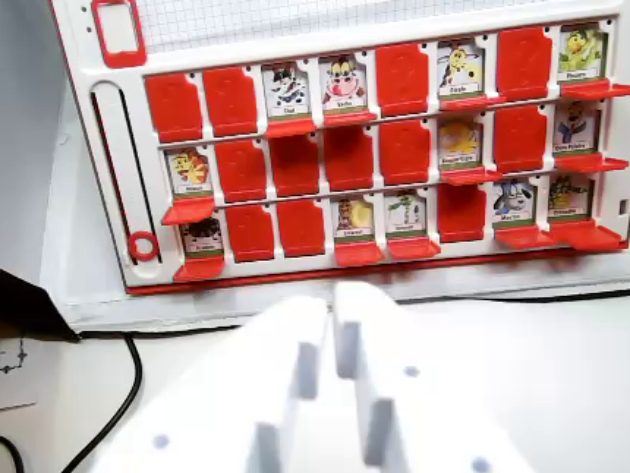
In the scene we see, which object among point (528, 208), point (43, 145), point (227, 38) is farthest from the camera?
point (43, 145)

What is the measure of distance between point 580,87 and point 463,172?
0.234 feet

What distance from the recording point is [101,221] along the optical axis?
0.35 metres

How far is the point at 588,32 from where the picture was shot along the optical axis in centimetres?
28.5

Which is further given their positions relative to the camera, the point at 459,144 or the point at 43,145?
the point at 43,145

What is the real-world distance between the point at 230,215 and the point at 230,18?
109mm

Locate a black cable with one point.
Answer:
(123, 407)

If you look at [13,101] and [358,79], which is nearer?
[358,79]

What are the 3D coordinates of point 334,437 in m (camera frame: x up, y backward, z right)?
(-0.117, -0.295, 0.011)

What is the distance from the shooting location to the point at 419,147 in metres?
0.29

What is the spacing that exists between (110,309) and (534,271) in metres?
0.27

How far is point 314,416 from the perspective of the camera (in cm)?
30.1

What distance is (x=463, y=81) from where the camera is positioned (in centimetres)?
29.0

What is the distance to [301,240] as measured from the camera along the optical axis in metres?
0.31

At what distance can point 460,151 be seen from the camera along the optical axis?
30.4 cm

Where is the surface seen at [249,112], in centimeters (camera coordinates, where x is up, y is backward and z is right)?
(7.0, -28.3, -3.7)

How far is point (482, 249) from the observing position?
317mm

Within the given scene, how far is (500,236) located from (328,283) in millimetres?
105
